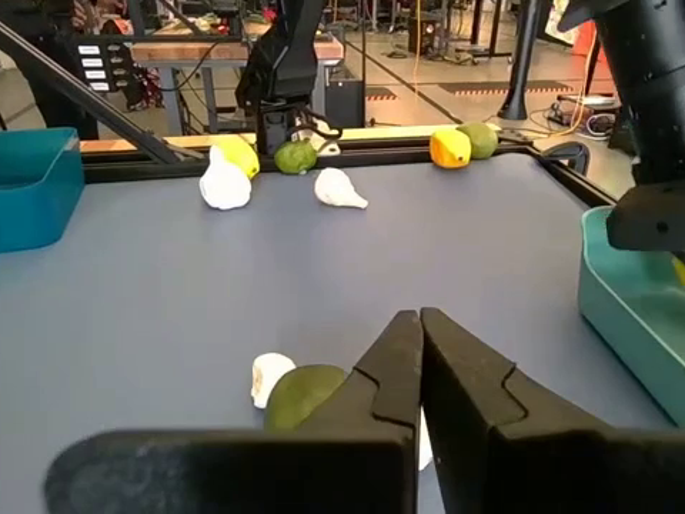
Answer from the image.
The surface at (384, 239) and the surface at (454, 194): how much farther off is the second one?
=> The depth of the surface at (454, 194) minus the depth of the surface at (384, 239) comes out to 3.6 inches.
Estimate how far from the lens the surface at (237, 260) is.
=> From the viewpoint of this photo, the surface at (237, 260) is 17.3 inches away.
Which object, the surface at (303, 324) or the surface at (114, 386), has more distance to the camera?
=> Of the surface at (303, 324) and the surface at (114, 386), the one farther from the camera is the surface at (303, 324).
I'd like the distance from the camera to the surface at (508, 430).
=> The camera is separated from the surface at (508, 430) by 2.2 inches.
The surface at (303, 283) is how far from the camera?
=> The surface at (303, 283) sits 16.0 inches from the camera.
